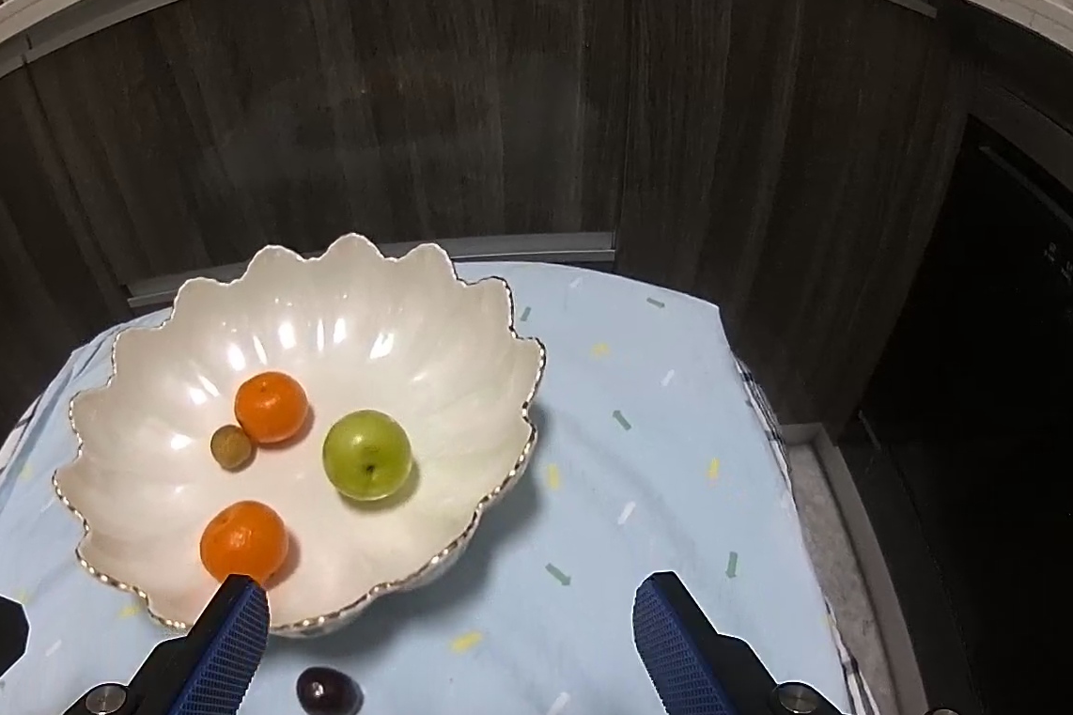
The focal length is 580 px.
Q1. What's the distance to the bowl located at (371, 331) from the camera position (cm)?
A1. Somewhere near 39.3 cm.

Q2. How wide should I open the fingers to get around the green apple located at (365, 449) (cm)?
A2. 4.6 cm, roughly.

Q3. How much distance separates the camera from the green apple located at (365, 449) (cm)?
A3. The camera is 29.3 cm from the green apple located at (365, 449).

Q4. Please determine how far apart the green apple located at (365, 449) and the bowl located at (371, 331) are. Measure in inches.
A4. 5.0 in or so.

